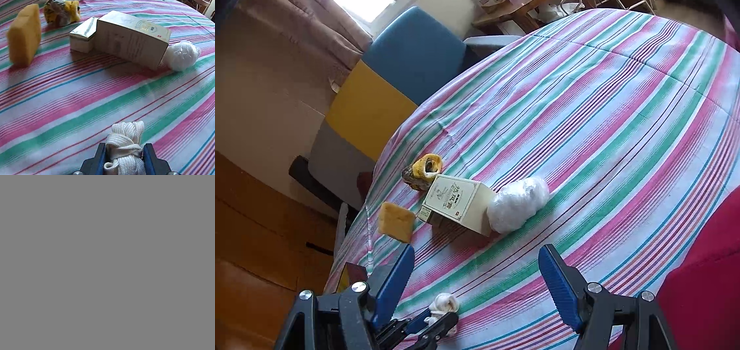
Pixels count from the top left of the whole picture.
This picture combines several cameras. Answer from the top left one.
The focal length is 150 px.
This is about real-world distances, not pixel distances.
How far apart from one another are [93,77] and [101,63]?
28 millimetres

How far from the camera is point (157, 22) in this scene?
0.316 metres

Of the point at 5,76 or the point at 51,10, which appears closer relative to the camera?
the point at 5,76

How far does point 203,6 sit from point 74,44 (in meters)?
2.063

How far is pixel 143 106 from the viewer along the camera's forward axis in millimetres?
156

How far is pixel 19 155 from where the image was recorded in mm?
106

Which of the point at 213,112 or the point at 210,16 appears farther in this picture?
the point at 210,16

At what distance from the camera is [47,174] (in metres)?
0.100

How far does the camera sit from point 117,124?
0.121 metres

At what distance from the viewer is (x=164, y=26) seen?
305 mm

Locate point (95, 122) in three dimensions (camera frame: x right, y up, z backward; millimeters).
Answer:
(-12, -34, -138)

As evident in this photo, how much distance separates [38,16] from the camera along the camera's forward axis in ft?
0.571

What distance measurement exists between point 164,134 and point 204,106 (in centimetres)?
8.2

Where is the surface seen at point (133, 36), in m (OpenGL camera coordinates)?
(0.031, 0.065, -0.175)

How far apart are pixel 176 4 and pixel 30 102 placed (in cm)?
61.3

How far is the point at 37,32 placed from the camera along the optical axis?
0.181 m

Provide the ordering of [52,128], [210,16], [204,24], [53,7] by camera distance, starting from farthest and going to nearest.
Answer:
1. [210,16]
2. [204,24]
3. [53,7]
4. [52,128]
